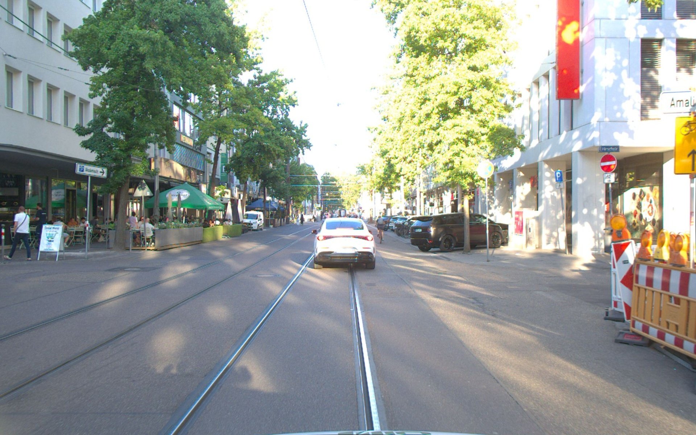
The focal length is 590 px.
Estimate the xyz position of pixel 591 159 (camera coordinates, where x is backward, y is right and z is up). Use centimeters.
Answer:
(-2221, 901, 197)

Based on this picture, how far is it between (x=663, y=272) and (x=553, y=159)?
19.7 meters

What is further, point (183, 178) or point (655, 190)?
point (183, 178)

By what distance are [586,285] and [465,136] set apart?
12727 millimetres

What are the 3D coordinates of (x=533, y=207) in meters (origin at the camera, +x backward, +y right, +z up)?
(-30.18, 9.28, 0.32)

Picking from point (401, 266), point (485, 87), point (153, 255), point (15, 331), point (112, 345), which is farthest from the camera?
point (485, 87)

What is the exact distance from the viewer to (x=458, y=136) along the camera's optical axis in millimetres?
25169

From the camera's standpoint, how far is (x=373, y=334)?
778 centimetres

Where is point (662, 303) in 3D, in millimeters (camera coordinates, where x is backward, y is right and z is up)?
(-7139, 3764, -1041)

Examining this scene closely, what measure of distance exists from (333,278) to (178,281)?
148 inches

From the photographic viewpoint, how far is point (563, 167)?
25825mm

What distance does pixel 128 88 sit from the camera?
79.6 feet

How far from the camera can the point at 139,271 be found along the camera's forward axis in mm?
16459

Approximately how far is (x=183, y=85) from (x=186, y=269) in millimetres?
10223

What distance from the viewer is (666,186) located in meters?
22.5

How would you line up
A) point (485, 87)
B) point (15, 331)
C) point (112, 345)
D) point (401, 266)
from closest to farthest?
point (112, 345), point (15, 331), point (401, 266), point (485, 87)

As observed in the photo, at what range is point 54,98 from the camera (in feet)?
92.2

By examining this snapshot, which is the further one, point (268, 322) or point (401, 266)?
point (401, 266)

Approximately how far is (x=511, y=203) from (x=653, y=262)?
1027 inches

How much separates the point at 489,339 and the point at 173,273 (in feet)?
35.9

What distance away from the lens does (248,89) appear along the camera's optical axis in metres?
41.1

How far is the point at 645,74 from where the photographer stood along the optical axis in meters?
21.0
